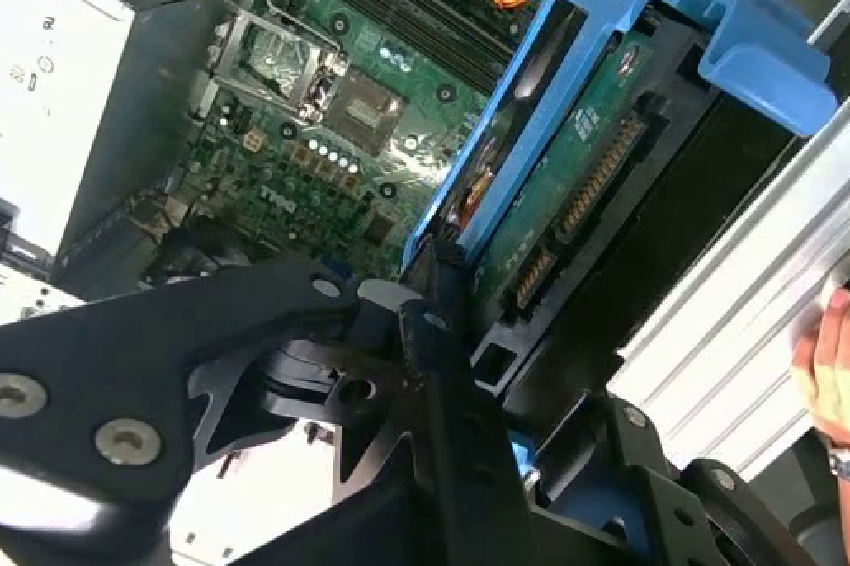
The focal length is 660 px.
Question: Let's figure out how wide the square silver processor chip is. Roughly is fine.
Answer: It's about 4 centimeters across.

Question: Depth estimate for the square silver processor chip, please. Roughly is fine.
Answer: The depth is 42 centimeters.

